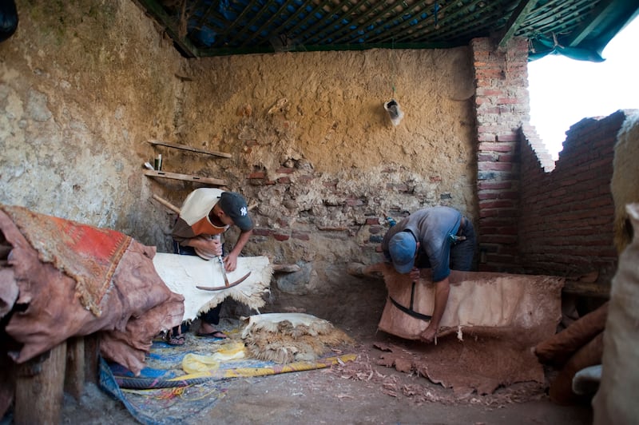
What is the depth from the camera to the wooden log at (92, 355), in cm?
195.8
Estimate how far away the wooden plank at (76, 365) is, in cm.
183.4
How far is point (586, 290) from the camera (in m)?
2.39
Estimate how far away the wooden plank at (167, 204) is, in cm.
360.2
